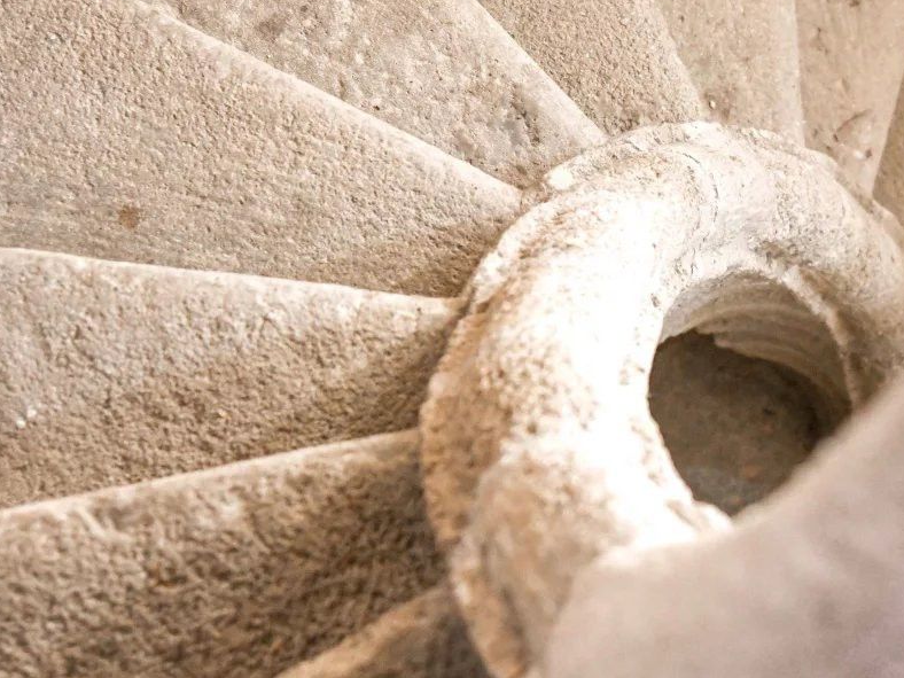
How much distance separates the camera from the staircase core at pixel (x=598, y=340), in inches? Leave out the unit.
47

